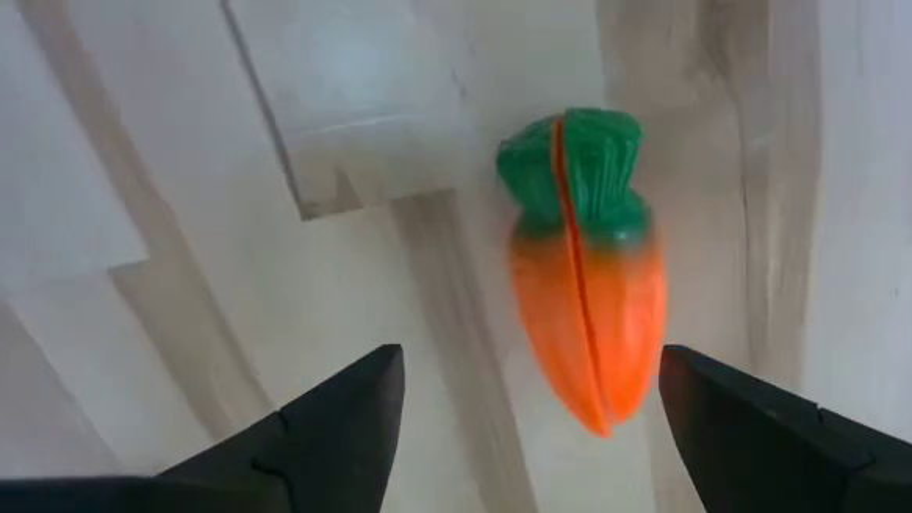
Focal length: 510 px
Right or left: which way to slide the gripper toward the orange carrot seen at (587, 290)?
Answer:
Right
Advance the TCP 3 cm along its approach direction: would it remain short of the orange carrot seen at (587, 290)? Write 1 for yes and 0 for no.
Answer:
0
